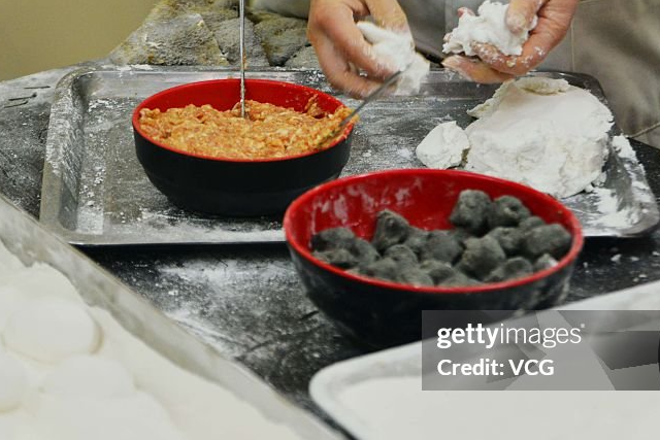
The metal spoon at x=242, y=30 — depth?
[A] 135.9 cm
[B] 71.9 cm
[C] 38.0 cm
A

